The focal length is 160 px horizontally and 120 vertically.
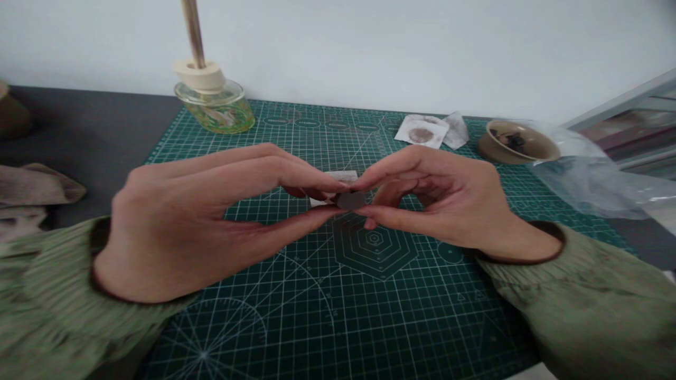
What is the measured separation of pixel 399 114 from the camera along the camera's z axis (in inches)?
12.30

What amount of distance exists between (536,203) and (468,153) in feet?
0.43

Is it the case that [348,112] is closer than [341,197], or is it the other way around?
[341,197]

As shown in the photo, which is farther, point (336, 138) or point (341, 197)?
point (336, 138)

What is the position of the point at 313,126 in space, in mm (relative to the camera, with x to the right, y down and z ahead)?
(-34, -134, 258)

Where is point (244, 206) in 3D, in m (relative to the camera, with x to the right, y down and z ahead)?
(-0.061, 0.014, 0.111)

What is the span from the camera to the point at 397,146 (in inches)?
10.33

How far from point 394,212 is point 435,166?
47 mm

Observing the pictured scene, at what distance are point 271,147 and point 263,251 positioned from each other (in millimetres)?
79

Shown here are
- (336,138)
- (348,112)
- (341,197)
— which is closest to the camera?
(341,197)

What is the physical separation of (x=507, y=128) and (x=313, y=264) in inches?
15.25

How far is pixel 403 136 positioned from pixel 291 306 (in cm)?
31.3

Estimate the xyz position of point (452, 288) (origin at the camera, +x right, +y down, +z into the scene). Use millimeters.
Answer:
(112, 124, 157)

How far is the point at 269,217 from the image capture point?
0.362 ft

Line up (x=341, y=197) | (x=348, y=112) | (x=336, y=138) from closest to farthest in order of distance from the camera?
(x=341, y=197) → (x=336, y=138) → (x=348, y=112)

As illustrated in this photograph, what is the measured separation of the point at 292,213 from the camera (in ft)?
0.38

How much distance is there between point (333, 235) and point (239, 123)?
22.2 cm

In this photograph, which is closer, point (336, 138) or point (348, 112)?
point (336, 138)

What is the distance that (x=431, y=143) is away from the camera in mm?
264

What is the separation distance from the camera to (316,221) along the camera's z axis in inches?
4.28

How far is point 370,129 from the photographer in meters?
0.28

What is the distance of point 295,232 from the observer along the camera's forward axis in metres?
0.10

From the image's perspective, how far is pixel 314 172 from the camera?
88 mm
